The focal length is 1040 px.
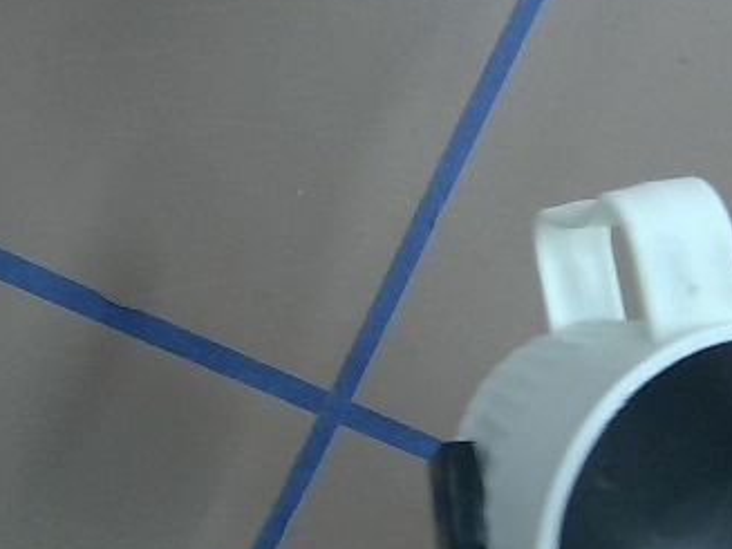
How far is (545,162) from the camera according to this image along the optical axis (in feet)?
1.361

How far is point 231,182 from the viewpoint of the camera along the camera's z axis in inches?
14.66

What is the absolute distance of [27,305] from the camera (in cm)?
35.7

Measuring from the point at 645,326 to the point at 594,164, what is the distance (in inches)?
9.73

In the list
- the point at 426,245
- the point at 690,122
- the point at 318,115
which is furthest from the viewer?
the point at 690,122

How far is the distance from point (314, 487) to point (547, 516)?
0.249m

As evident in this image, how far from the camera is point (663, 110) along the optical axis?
1.408 ft

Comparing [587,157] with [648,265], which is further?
[587,157]

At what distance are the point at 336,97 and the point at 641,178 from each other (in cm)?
13.7

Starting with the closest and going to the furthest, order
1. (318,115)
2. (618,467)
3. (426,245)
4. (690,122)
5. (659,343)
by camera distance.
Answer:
(659,343)
(618,467)
(318,115)
(426,245)
(690,122)

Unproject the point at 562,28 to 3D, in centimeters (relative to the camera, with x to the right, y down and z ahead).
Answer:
(7.7, -9.6, 40.5)

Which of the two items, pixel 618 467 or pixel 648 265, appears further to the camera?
pixel 618 467

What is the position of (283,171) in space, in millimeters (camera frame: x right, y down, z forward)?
(-30, -38, 378)

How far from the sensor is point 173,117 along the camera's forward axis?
36.0 cm

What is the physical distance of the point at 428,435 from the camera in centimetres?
42.2

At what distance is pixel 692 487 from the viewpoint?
0.773 ft

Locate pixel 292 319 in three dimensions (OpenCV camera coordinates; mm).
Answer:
(-28, 17, 392)

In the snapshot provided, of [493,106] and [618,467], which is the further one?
[493,106]

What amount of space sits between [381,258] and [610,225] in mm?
203

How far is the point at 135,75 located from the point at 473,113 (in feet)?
0.427

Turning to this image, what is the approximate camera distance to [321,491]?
1.348ft

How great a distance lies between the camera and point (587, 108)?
41.7 cm

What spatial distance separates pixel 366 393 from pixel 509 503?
0.226 meters
